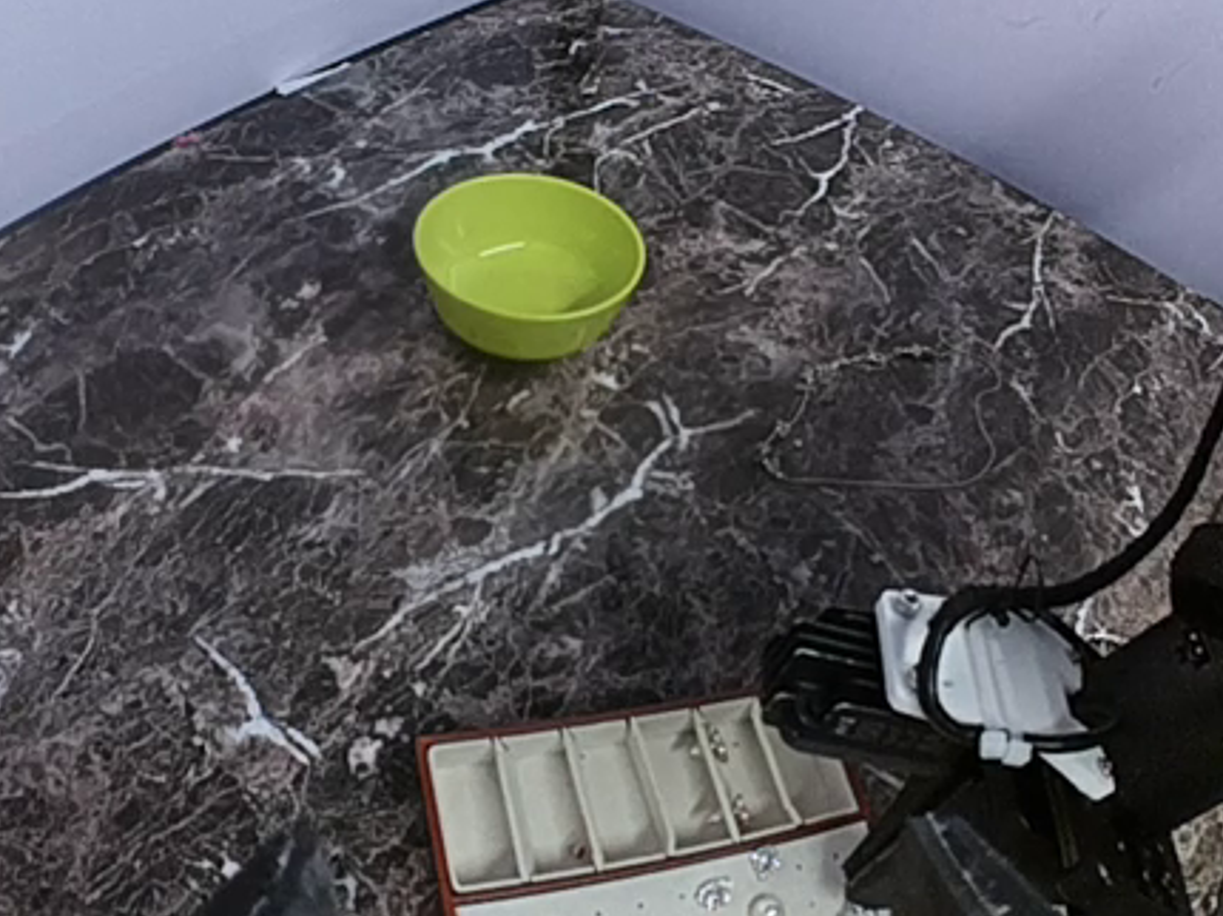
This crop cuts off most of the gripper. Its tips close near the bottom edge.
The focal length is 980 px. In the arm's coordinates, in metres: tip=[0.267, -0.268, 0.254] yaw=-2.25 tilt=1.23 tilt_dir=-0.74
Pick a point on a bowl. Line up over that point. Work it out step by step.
Bowl: at (527, 257)
Going straight down, the gripper lands: below the picture
Error right in the picture ~ -0.006 m
Error up in the picture ~ 0.387 m
Picture right, in the arm's axes = (cos(yaw), sin(yaw)) = (cos(-2.25), sin(-2.25)) = (-0.628, -0.778)
Picture up, in the arm's axes = (-sin(yaw), cos(yaw)) = (0.778, -0.628)
Move = error right * picture right + error up * picture up = -0.006 * (-0.628, -0.778) + 0.387 * (0.778, -0.628) = (0.305, -0.238) m
Target = tip + move = (0.267, -0.268) + (0.305, -0.238) = (0.572, -0.506) m
Distance to move = sqrt(0.305**2 + (-0.238)**2) = 0.387 m
Lined up before moving (within 0.02 m)? 0.387 >= 0.02, so no
